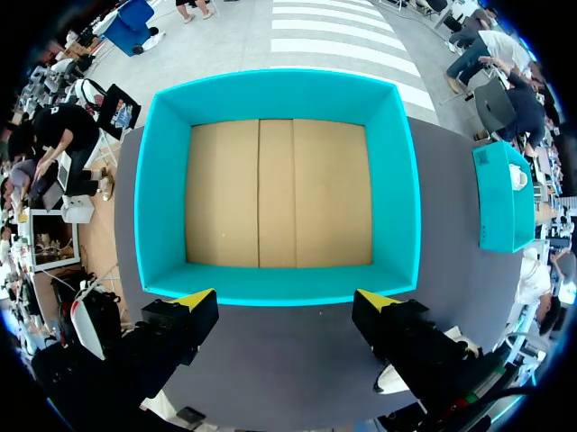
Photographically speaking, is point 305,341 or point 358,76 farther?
point 305,341

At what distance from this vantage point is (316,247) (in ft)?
1.093

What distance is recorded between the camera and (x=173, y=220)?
292 mm

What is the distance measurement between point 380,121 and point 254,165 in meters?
0.237

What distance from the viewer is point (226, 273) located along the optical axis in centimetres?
29.3

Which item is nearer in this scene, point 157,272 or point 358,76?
point 358,76

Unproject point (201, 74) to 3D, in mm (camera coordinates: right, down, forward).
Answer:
(-671, -1157, 1059)

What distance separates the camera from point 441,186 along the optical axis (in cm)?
34.2

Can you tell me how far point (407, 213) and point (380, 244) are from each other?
0.098 metres

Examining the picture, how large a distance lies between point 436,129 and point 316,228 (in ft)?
1.403

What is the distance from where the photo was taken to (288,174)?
332mm

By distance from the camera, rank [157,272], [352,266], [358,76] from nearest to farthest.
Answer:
[358,76]
[157,272]
[352,266]

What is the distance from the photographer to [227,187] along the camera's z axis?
0.331 meters

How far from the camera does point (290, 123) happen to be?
0.331 meters

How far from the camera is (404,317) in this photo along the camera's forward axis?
0.205 ft

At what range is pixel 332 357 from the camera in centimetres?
34.0

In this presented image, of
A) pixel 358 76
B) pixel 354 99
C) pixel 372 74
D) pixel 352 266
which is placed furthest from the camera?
pixel 372 74

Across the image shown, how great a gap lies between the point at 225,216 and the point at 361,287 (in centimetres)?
25.2

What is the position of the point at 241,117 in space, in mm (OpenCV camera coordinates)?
(-87, -197, 319)

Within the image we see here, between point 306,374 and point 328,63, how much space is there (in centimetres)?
178.2

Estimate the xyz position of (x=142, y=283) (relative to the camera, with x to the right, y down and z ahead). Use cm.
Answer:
(-19.5, 8.5, 19.4)

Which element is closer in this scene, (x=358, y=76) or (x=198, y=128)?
(x=358, y=76)

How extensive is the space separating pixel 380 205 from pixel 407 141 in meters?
0.131
